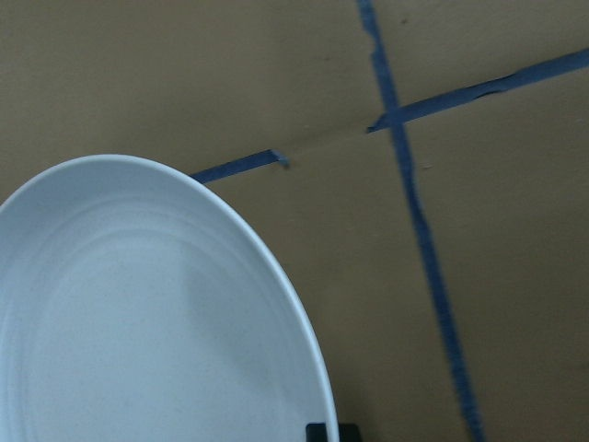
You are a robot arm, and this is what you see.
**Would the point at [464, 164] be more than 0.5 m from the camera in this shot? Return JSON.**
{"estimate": false}

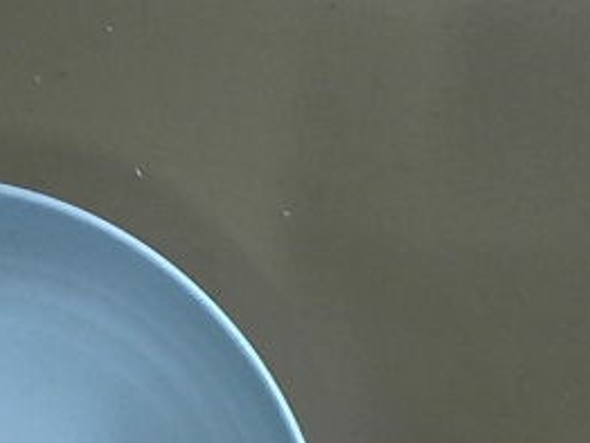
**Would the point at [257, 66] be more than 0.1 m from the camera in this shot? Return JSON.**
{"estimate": true}

